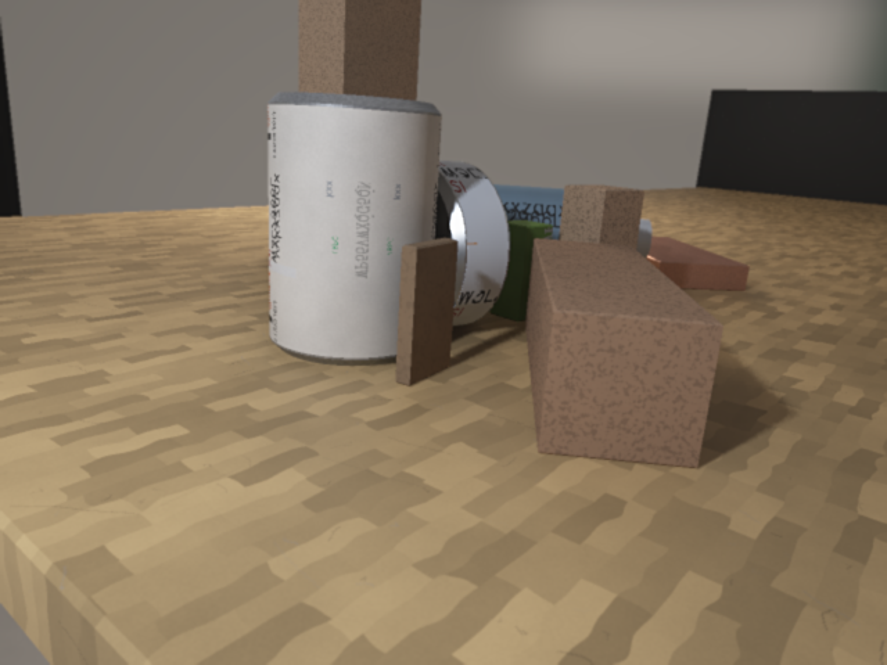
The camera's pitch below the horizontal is 16 deg.
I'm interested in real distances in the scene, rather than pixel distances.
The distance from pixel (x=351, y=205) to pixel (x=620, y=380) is 0.13 meters.
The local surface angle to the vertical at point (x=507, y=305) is 0 deg.
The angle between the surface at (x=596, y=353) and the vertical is 0 deg.
